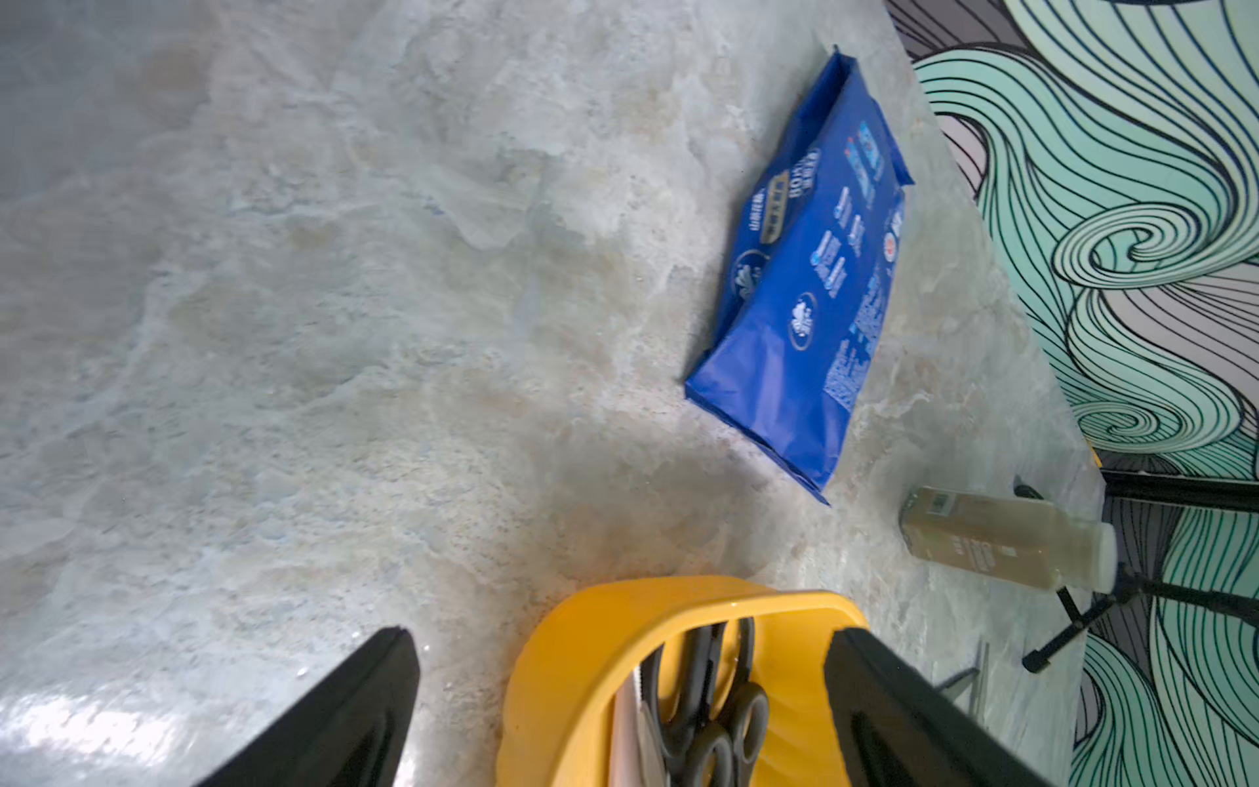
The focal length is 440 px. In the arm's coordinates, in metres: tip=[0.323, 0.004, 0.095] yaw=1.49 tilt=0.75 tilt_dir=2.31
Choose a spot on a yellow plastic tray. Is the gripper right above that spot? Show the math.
Yellow plastic tray: at (600, 632)
Spot straight below the gripper: (496, 553)
Gap right in the picture ~ 0.018 m
Gap up in the picture ~ -0.016 m
Picture right, in the arm's axes = (cos(yaw), sin(yaw)) = (cos(1.49), sin(1.49)) = (0.081, 0.997)
Picture up, in the arm's axes = (-sin(yaw), cos(yaw)) = (-0.997, 0.081)
Move = gap right * picture right + gap up * picture up = 0.018 * (0.081, 0.997) + (-0.016) * (-0.997, 0.081) = (0.017, 0.017) m
Target = tip + move = (0.323, 0.004) + (0.017, 0.017) = (0.340, 0.021) m
Distance to move = sqrt(0.017**2 + 0.017**2) = 0.024 m
Lined up (within 0.02 m)? 0.024 >= 0.02, so no
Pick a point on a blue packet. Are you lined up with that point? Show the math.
Blue packet: at (780, 375)
Spot straight below the gripper: (496, 553)
Gap right in the picture ~ 0.135 m
Gap up in the picture ~ 0.069 m
Picture right, in the arm's axes = (cos(yaw), sin(yaw)) = (cos(1.49), sin(1.49)) = (0.081, 0.997)
Picture up, in the arm's axes = (-sin(yaw), cos(yaw)) = (-0.997, 0.081)
Move = gap right * picture right + gap up * picture up = 0.135 * (0.081, 0.997) + 0.069 * (-0.997, 0.081) = (-0.058, 0.140) m
Target = tip + move = (0.323, 0.004) + (-0.058, 0.140) = (0.265, 0.144) m
Distance to move = sqrt((-0.058)**2 + 0.140**2) = 0.152 m
Lined up (within 0.02 m)? 0.152 >= 0.02, so no
